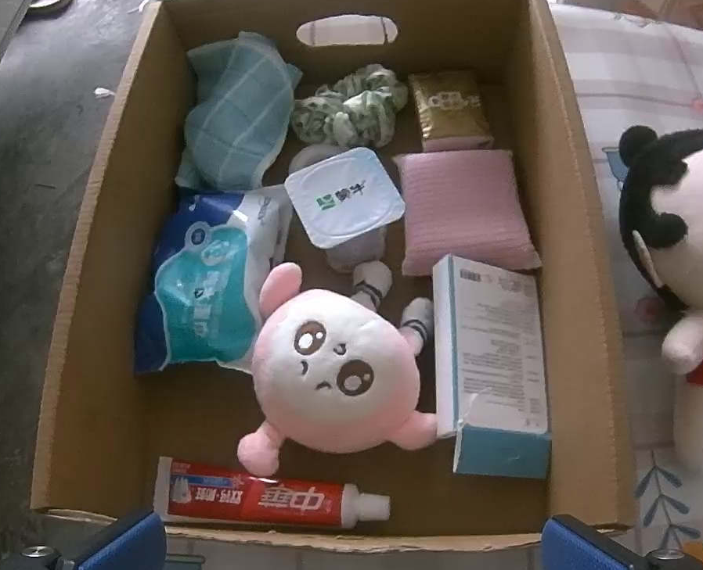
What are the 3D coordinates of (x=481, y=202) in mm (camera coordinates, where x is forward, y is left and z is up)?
(382, -86, 56)

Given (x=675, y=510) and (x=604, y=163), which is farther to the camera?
(x=604, y=163)

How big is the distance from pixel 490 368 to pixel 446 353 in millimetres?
27

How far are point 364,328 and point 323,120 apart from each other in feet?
0.641

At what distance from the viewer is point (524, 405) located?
0.322 meters

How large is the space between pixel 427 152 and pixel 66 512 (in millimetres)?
338

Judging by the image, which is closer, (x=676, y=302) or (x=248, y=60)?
(x=676, y=302)

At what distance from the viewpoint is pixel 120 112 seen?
0.341m

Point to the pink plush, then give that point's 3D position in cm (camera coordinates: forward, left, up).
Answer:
[332,374], at (30.0, 1.0, -4.6)

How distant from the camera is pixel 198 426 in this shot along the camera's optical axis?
358 millimetres

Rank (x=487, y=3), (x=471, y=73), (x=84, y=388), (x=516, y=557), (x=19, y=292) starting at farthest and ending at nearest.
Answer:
(x=19, y=292), (x=471, y=73), (x=487, y=3), (x=516, y=557), (x=84, y=388)

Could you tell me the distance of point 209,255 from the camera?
14.27 inches

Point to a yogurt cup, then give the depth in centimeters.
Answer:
(343,198), 36.1 centimeters

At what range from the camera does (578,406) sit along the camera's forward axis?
11.16 inches

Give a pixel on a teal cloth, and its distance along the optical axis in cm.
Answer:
(239, 111), 40.7 cm

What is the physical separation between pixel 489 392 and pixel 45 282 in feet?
2.664

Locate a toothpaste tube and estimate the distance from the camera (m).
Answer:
(266,500), 0.320 m

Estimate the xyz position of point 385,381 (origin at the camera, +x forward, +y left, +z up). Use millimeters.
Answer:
(307, -18, -51)

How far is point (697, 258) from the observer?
0.296 m

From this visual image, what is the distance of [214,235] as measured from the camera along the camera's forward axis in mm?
369

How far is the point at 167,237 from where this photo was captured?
382 mm

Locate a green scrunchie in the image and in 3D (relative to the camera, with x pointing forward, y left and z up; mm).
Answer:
(351, 107), at (422, 0, 132)

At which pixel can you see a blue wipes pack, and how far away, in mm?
(203, 287), 349 mm
